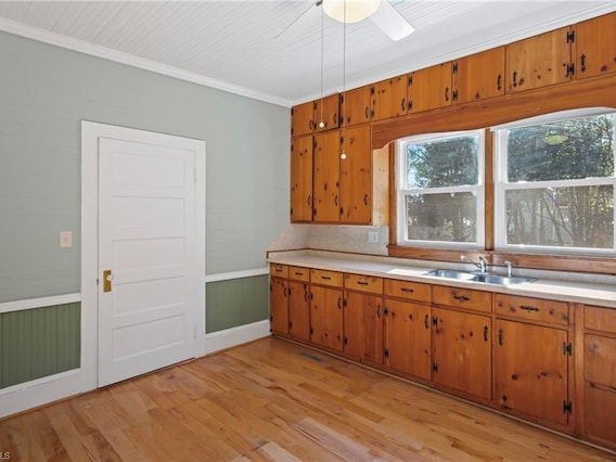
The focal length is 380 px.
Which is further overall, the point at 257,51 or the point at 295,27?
the point at 257,51

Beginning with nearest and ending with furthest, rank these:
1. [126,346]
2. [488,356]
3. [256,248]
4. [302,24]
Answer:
[302,24] → [488,356] → [126,346] → [256,248]

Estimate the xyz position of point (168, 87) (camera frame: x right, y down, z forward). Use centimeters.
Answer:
(-130, -134, 356)

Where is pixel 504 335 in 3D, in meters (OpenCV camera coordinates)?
(1.38, 0.73, 2.64)

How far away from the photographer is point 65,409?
9.22 ft

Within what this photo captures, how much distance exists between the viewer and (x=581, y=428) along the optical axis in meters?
2.35

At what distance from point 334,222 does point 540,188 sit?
6.37 feet

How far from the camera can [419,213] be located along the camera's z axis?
3.82 metres

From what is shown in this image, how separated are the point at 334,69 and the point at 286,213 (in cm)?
174

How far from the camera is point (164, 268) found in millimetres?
3523

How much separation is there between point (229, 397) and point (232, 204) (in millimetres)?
1945

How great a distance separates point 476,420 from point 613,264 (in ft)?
4.73

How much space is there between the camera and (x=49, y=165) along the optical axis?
2886 mm

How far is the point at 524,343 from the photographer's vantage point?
2.56 meters

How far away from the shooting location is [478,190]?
3.36 metres

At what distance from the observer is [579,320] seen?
2335 millimetres

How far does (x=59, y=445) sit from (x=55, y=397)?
0.64 metres

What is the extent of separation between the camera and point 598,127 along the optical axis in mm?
2755

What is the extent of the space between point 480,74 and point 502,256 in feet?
4.90

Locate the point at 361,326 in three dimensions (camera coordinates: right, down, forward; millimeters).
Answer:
(498, 889, 3513)

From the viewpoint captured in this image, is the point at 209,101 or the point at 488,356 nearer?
the point at 488,356

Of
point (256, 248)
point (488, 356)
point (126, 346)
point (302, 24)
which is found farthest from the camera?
point (256, 248)

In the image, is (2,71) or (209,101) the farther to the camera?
(209,101)
